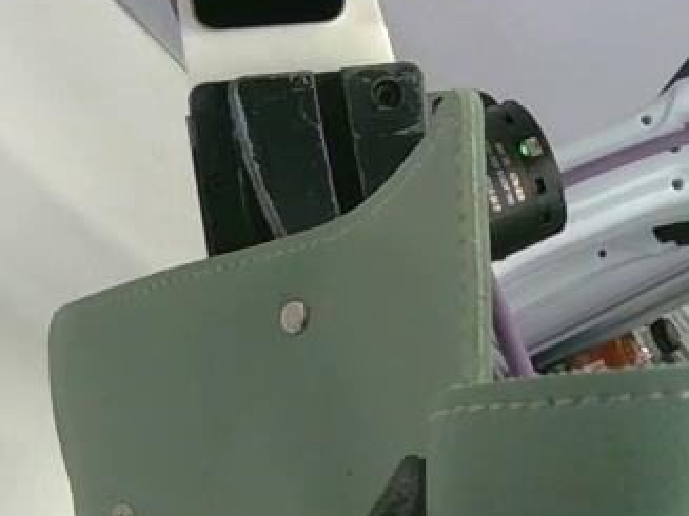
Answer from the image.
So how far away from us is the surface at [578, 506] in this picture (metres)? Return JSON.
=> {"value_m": 0.082}
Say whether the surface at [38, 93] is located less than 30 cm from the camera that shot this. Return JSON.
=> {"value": false}
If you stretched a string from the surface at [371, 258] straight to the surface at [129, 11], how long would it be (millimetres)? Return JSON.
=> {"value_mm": 731}
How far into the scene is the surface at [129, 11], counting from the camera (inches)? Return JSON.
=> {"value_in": 32.6}
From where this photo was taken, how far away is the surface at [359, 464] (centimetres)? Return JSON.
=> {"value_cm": 15.8}
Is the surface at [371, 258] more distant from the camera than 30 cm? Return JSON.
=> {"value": false}
